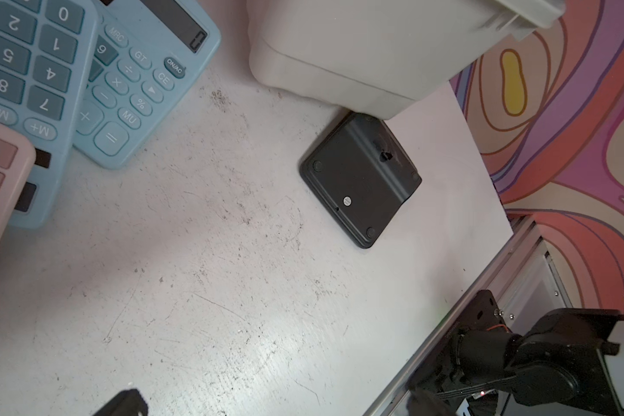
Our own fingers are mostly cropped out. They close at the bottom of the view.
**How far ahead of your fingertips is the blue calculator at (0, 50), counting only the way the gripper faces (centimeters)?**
13.7 cm or so.

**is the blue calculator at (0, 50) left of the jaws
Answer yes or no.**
Yes.

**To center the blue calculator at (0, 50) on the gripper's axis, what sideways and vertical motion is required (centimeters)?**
The gripper should go 15.9 cm to the left and 10.7 cm up.

